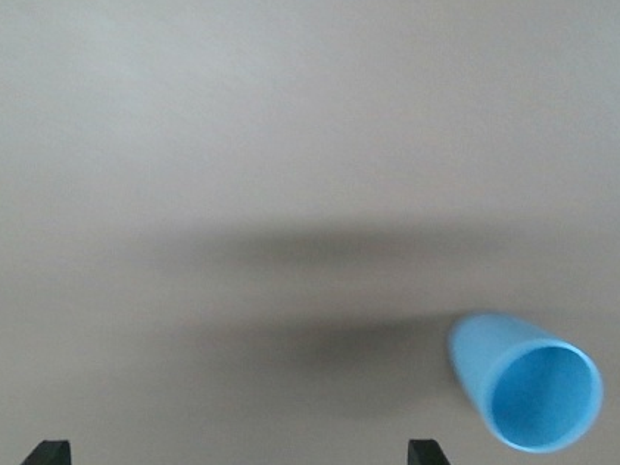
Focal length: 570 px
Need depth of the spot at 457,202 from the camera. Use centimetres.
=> Roughly 46.4 centimetres.
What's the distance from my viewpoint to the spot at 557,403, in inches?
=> It's about 16.5 inches away.
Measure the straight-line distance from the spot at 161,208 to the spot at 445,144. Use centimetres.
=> It's about 22.8 centimetres.
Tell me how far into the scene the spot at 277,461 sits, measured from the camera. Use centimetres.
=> It's about 49.1 centimetres away.
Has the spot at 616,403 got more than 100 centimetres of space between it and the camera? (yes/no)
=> no
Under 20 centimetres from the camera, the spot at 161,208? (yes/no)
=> no
